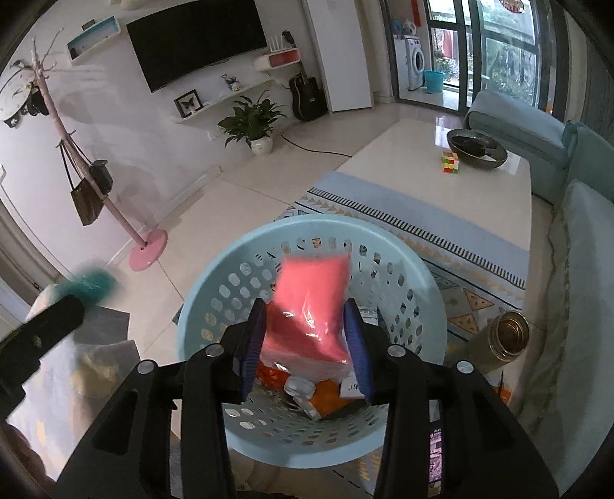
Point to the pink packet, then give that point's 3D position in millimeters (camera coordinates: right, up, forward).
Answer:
(311, 307), at (2, -27, 112)

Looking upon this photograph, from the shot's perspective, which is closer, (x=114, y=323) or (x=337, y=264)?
(x=337, y=264)

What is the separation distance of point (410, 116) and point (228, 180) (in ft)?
6.053

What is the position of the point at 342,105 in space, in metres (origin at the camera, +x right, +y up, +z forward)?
(0.368, 1.513, 2.114)

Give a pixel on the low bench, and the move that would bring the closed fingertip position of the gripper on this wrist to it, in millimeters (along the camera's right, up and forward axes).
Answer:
[403,161], offset (344, 356, 626)

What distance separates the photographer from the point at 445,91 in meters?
2.398

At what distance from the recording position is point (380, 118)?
76.92 inches

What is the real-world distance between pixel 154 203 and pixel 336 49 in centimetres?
211.8

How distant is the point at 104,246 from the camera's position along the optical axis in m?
1.284

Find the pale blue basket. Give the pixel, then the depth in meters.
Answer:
[215,292], 0.268 meters

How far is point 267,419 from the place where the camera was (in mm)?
215

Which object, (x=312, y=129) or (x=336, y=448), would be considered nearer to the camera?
(x=336, y=448)

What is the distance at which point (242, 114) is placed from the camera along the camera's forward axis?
5.028 feet

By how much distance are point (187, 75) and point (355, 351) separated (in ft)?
6.351

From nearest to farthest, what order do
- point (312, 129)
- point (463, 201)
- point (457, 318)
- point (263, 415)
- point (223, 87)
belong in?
1. point (263, 415)
2. point (457, 318)
3. point (463, 201)
4. point (223, 87)
5. point (312, 129)

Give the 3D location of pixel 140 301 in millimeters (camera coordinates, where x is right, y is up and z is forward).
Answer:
(-1004, -301, 1142)

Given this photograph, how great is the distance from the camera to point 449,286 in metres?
0.434

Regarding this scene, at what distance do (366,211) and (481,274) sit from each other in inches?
13.69

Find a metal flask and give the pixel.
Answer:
[509,338]

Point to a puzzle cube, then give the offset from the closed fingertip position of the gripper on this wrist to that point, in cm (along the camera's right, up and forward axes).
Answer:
(450, 162), offset (48.7, 33.8, 53.0)

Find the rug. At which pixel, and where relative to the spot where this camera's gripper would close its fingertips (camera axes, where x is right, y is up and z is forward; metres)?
[480, 246], offset (0.430, 0.048, 0.345)

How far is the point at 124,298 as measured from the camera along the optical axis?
1.180 m

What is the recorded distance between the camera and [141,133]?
3.911 feet
